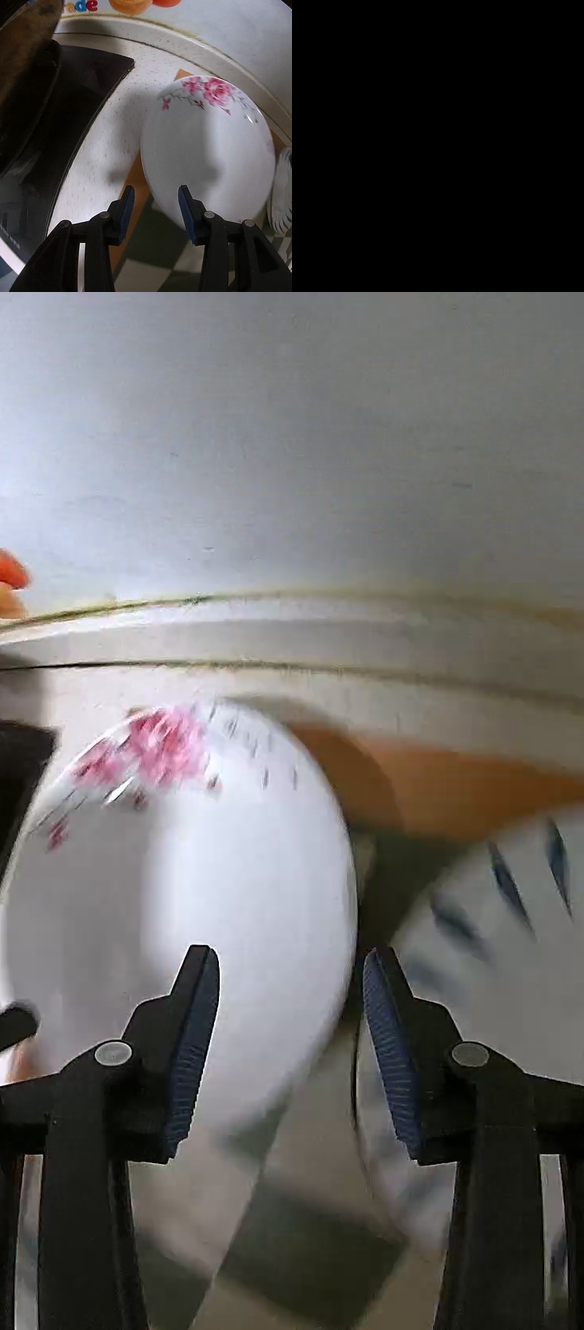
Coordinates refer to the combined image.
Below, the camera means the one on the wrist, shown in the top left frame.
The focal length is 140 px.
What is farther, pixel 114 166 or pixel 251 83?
pixel 251 83

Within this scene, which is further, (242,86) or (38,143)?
(242,86)

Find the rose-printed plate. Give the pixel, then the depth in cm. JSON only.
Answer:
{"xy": [208, 148], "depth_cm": 18.1}

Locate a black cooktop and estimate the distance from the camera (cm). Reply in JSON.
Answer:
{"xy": [49, 139], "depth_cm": 16.5}

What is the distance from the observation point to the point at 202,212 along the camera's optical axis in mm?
71

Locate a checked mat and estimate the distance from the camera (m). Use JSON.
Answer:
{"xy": [154, 254], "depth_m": 0.146}

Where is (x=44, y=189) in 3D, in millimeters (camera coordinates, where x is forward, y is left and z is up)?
(149, 145, -60)

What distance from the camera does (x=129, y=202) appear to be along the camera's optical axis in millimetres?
96

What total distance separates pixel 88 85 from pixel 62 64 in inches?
3.67

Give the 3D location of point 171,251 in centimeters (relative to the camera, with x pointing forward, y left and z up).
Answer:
(14.9, -3.4, -14.9)

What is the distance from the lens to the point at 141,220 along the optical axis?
15.7 centimetres

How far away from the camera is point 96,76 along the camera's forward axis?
196 mm

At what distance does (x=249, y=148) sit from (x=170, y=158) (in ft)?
0.459

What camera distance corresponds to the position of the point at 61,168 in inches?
6.32

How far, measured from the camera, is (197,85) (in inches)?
7.08

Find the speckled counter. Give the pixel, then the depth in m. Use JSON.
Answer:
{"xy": [109, 126], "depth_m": 0.182}

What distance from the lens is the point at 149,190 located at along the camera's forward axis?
16.8 centimetres

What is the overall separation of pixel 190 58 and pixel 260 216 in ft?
1.140

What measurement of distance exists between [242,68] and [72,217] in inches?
15.23

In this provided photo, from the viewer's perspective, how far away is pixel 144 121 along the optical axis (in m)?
0.189

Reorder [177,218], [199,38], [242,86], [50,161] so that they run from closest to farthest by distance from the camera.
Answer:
[177,218], [50,161], [199,38], [242,86]
